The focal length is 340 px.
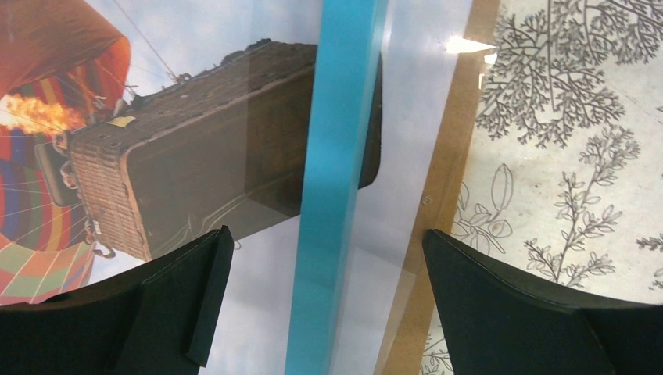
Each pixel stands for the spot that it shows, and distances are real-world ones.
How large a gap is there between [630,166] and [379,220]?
0.100 metres

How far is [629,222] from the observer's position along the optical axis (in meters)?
0.133

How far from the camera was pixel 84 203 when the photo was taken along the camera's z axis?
0.710 feet

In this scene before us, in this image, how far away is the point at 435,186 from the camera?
148 mm

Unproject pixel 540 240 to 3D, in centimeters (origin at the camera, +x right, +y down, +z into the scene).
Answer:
(9.0, 2.1, 14.5)

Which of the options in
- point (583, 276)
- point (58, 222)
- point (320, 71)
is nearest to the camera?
point (320, 71)

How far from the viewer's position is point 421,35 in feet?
0.434

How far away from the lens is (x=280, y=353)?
0.204m

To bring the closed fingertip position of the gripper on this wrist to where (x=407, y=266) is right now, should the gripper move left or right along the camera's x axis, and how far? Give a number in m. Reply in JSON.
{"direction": "right", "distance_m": 0.038}

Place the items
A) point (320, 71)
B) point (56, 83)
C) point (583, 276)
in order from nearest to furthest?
1. point (320, 71)
2. point (583, 276)
3. point (56, 83)

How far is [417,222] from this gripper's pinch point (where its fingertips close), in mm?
42

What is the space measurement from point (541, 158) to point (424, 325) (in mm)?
97

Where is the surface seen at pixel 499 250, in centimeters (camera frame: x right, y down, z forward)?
(7.6, 2.7, 15.1)

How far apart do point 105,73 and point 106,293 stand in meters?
0.156

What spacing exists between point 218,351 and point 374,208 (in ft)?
0.488

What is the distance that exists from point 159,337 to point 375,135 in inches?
4.26

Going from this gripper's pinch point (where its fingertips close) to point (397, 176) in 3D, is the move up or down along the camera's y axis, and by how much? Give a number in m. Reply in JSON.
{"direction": "up", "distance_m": 0.025}

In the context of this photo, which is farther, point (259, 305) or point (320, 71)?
point (259, 305)

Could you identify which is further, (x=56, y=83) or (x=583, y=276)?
(x=56, y=83)

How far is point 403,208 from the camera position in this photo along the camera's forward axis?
0.507 feet

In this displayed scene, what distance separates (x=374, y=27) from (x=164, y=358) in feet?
0.401

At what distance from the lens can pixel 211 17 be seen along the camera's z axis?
0.508 feet

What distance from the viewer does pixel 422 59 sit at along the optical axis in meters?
0.135

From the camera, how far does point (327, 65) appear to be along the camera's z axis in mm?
122

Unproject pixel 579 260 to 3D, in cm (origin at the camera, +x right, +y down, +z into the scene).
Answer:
(10.6, 3.0, 14.3)

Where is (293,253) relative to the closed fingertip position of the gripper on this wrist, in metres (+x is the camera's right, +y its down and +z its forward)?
(-0.019, 0.014, 0.029)
